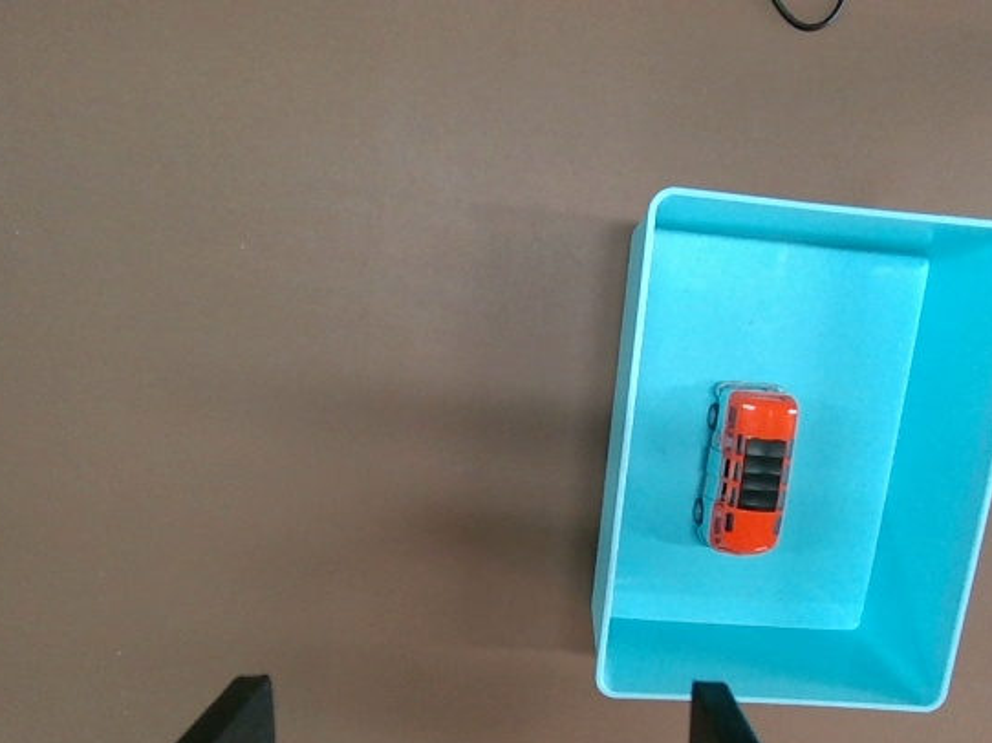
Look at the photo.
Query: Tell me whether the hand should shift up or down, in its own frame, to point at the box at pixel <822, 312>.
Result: up
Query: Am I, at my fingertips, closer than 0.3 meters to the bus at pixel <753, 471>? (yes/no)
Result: no
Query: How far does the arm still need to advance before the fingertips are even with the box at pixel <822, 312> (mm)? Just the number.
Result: 368
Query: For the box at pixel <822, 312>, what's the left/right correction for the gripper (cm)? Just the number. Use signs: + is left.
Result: -22.5
